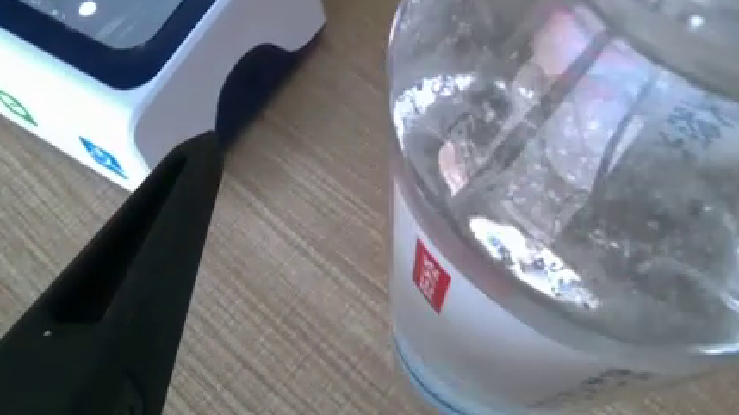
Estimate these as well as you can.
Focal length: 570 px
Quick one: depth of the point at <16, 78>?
Looking through the camera, the point at <16, 78> is about 7.6 inches away.
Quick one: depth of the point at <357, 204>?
Looking through the camera, the point at <357, 204> is about 8.7 inches away.
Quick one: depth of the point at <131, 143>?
Looking through the camera, the point at <131, 143> is about 7.0 inches away.
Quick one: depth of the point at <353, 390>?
Looking through the camera, the point at <353, 390> is about 7.6 inches away.
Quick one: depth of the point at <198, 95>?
Looking through the camera, the point at <198, 95> is about 7.5 inches away.
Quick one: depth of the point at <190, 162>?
Looking through the camera, the point at <190, 162> is about 4.1 inches away.
